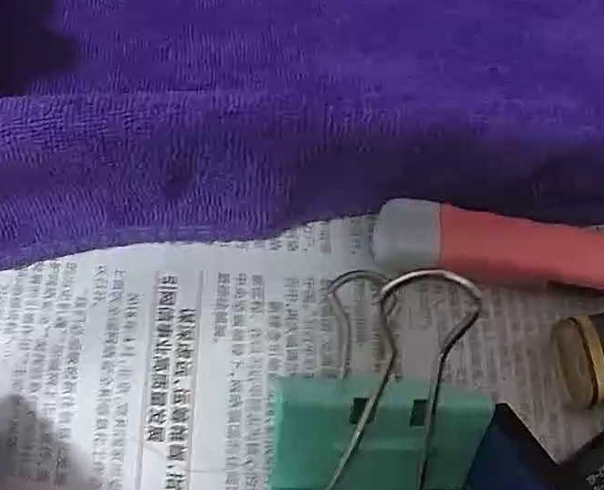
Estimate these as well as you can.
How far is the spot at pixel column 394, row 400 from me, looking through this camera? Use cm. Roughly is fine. 10 centimetres
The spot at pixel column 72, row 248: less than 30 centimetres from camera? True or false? true
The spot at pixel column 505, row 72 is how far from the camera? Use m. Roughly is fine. 0.17 metres
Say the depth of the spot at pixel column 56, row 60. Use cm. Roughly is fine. 15 centimetres
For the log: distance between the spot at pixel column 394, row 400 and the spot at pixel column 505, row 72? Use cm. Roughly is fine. 12 centimetres
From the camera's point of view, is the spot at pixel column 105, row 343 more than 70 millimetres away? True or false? true
